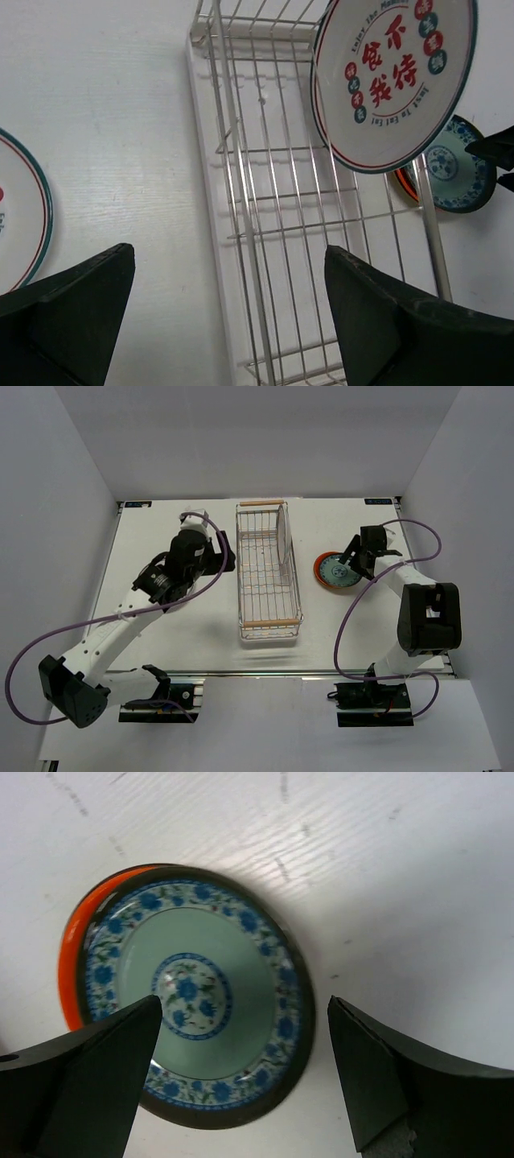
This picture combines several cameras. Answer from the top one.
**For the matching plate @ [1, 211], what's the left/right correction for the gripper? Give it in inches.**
With respect to the gripper tips, the lateral displacement of the matching plate @ [1, 211] is 8.8 in to the left.

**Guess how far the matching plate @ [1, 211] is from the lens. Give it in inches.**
The camera is separated from the matching plate @ [1, 211] by 12.7 in.

